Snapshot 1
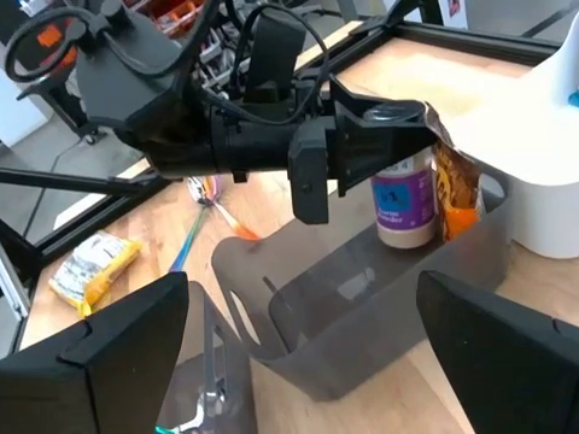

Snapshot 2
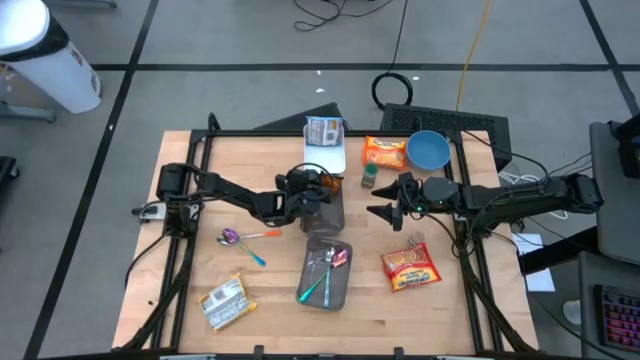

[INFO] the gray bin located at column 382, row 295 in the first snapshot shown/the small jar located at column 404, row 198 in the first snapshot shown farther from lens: the small jar
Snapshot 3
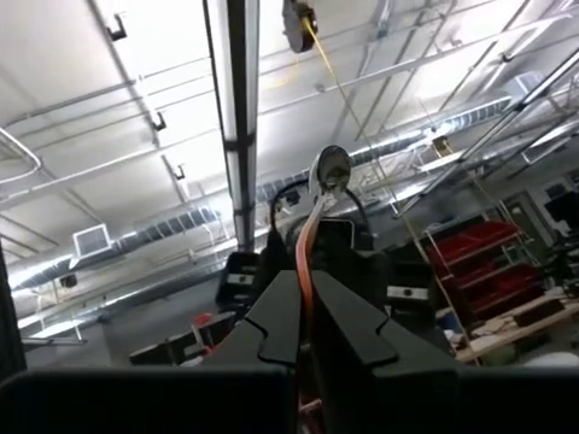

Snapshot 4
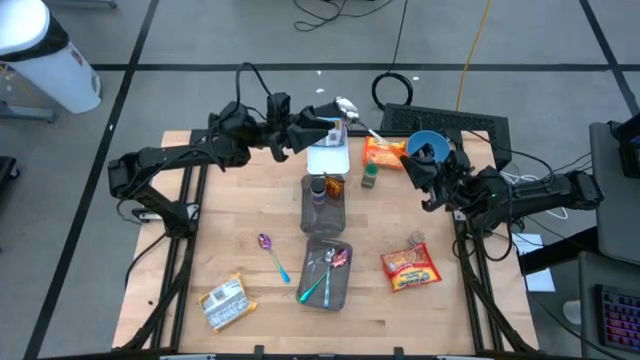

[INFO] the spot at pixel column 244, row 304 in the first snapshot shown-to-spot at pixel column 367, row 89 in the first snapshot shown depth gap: 23 cm
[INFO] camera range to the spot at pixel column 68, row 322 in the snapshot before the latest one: 454 cm
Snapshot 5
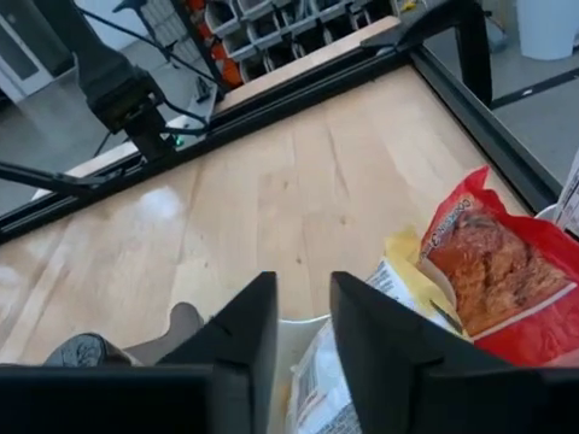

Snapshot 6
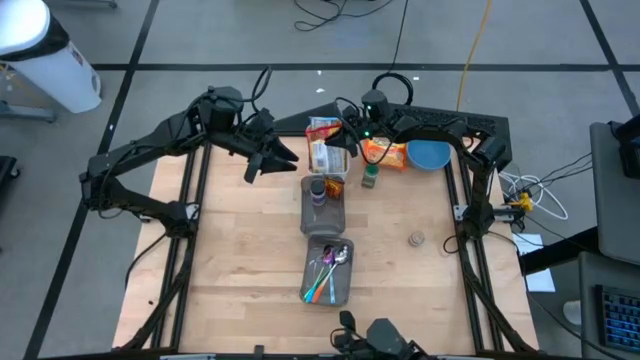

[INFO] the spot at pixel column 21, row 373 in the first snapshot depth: 4 cm
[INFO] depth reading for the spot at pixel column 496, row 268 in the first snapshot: 27 cm
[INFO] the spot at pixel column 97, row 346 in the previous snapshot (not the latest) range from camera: 18 cm
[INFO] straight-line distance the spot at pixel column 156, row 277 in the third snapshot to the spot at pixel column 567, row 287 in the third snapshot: 410 cm
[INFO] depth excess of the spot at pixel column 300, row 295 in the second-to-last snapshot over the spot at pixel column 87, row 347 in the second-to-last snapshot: 12 cm
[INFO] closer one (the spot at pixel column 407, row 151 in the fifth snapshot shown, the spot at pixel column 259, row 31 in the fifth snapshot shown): the spot at pixel column 407, row 151 in the fifth snapshot shown
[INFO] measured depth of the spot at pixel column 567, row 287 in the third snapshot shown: 255 cm
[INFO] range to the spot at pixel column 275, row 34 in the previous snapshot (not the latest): 197 cm
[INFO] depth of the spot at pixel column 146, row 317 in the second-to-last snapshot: 36 cm
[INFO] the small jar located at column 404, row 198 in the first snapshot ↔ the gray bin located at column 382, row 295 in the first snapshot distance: 9 cm
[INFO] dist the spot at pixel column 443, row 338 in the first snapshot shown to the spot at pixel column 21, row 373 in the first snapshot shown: 9 cm
